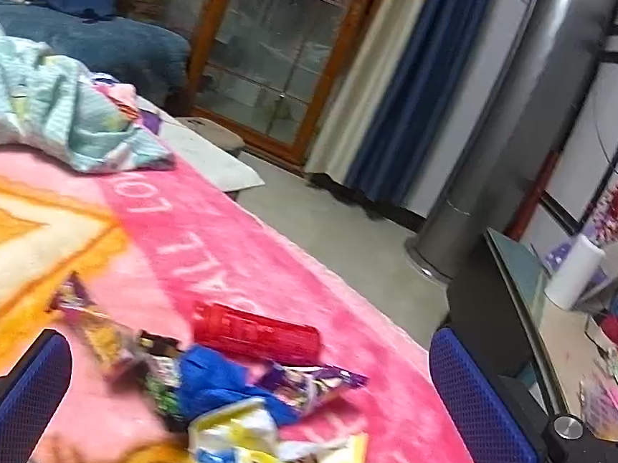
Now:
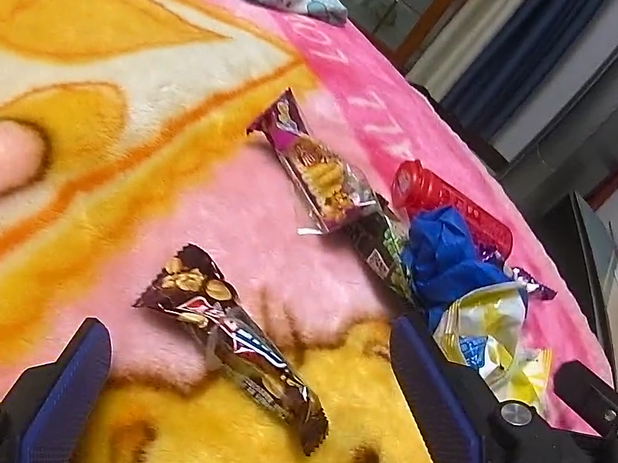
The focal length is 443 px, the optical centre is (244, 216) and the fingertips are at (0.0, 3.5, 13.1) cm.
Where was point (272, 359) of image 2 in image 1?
out of view
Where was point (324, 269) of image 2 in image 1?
[110, 412]
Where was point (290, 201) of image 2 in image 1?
[84, 362]
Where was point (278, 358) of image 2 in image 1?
out of view
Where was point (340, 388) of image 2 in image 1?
out of view
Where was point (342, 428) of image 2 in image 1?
out of view
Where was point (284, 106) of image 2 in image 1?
[68, 288]
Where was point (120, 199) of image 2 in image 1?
out of view
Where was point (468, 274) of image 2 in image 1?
[212, 399]
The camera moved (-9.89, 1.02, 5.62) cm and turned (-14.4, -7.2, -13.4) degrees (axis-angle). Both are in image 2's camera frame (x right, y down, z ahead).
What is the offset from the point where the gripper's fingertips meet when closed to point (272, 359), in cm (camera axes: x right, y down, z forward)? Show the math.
In image 1: out of view, so can't triangulate
Depth ≈ 13.5 cm
Right of the camera = (x − centre x) × depth ÷ focal length = (272 − 244) × 13.5 ÷ 443 = 0.9 cm
Down from the camera = (y − centre y) × depth ÷ focal length = (359 − 216) × 13.5 ÷ 443 = 4.4 cm
Offset = (right, down, depth) − fingertips = (0.9, 4.4, 13.5) − (0.0, 3.5, 13.1) = (0.9, 0.9, 0.4) cm
Is that point where the fingertips would close? maybe
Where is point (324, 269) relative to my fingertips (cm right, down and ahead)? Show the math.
In image 1: (110, 412)
Lens distortion: too large to triangulate
Depth ≈ 19.4 cm
Right of the camera = (x − centre x) × depth ÷ focal length = (324 − 244) × 19.4 ÷ 443 = 3.5 cm
Down from the camera = (y − centre y) × depth ÷ focal length = (269 − 216) × 19.4 ÷ 443 = 2.3 cm
Offset = (right, down, depth) − fingertips = (3.5, 2.3, 19.4) − (0.0, 3.5, 13.1) = (3.5, -1.2, 6.3) cm
Is that point where the fingertips would close? no
